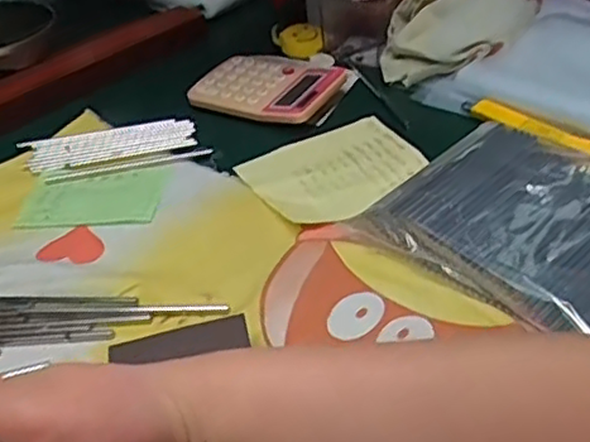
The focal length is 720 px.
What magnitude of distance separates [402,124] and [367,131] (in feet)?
0.091

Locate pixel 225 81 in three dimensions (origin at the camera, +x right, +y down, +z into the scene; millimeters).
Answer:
(-57, -114, 601)

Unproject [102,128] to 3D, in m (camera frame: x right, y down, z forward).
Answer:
(-0.151, -0.073, 0.583)

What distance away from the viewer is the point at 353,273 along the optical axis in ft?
1.389

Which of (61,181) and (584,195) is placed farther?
(61,181)

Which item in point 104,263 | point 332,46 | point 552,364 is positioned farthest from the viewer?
point 332,46

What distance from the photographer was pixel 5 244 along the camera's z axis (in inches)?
18.77

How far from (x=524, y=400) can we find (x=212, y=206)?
0.934ft

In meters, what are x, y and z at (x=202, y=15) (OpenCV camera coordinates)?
(-0.087, -0.194, 0.694)

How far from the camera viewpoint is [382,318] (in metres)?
0.395

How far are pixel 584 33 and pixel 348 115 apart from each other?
209 millimetres

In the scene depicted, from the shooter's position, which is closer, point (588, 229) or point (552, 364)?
point (552, 364)

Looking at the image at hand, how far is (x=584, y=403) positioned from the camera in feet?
0.806

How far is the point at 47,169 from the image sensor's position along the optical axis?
21.22 inches

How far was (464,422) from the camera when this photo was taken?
0.256 meters

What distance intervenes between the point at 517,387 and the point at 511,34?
16.04 inches

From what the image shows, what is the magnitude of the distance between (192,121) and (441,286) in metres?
0.256

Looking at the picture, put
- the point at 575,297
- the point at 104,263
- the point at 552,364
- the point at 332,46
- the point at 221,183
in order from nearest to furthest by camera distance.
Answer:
the point at 552,364 < the point at 575,297 < the point at 104,263 < the point at 221,183 < the point at 332,46

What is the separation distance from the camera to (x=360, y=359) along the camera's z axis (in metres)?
0.272

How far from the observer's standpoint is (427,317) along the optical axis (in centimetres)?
38.9

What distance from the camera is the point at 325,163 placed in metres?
0.515

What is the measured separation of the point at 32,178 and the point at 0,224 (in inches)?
1.99

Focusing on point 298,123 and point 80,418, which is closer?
point 80,418
